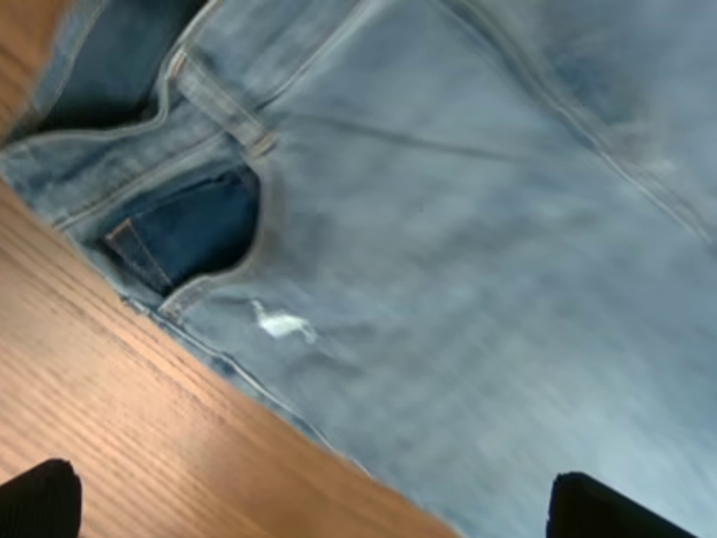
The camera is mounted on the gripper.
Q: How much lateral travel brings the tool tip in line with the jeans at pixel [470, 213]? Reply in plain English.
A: About 0.076 m right, I think.
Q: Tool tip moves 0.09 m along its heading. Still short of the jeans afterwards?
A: yes
